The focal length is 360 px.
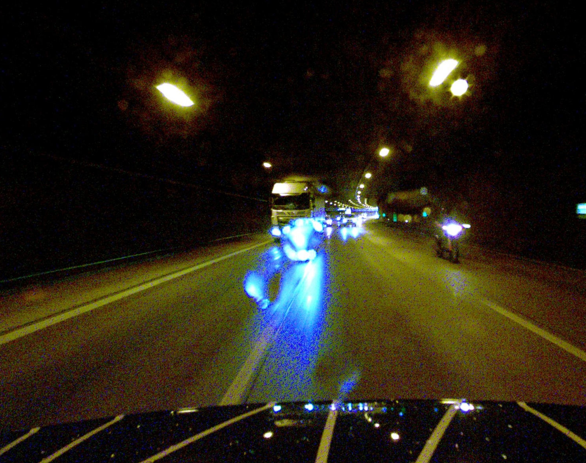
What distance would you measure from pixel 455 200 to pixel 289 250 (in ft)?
37.8

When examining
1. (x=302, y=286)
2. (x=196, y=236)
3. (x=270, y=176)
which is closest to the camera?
(x=302, y=286)

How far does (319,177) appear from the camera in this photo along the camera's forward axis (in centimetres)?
3062

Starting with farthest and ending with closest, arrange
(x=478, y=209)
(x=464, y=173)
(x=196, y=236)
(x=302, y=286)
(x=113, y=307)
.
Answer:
(x=196, y=236) > (x=464, y=173) > (x=478, y=209) > (x=302, y=286) > (x=113, y=307)

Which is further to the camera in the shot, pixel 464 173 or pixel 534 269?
pixel 464 173

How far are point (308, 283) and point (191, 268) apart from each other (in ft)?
17.9

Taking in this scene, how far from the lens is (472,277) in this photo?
8699 mm

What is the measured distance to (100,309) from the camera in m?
7.53

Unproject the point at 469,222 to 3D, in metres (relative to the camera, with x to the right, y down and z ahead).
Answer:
(10.27, -0.51, 19.78)

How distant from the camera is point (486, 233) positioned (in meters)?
17.5

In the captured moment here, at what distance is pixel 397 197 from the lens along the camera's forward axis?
153 feet

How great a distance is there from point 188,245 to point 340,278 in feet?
44.6

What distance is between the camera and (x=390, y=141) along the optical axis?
17.0 m

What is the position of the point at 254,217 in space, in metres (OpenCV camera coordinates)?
(-3.65, -1.45, 36.67)

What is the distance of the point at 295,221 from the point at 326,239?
12.3 feet

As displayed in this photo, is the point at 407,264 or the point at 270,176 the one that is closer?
the point at 407,264

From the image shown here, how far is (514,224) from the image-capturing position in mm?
14402

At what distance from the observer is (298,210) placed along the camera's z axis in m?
22.5

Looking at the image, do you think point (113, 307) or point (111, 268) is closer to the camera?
point (113, 307)

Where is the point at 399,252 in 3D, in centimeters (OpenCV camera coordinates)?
(458, 89, 1496)

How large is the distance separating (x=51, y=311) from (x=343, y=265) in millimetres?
7742

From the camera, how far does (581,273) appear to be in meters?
8.29

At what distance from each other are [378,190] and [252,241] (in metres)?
33.6
